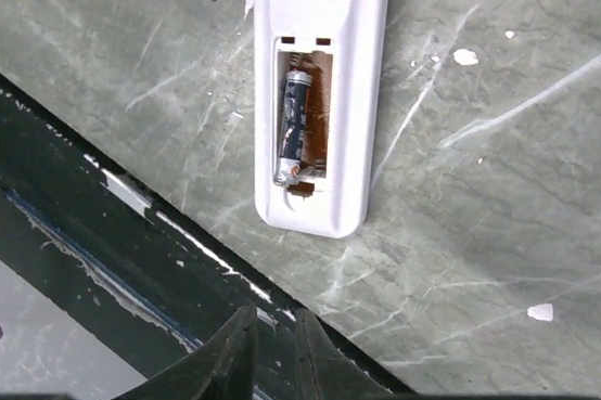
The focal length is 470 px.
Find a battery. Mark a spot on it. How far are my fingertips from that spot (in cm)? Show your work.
Where the fingertips would meet: pixel (274, 317), depth ≈ 14.9 cm
Battery: pixel (298, 84), depth ≈ 17.5 cm
Ahead = object depth − fingertip depth = 17.5 − 14.9 = 2.6 cm
Right of the fingertips ≈ 0.8 cm
Down from the fingertips ≈ -8.4 cm
Total distance = √(ahead² + right² + down²) = √(2.6² + 0.8² + (-8.4)²) = 8.8 cm
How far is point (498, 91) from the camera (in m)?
0.168
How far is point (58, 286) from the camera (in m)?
0.309
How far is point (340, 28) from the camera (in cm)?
16.2
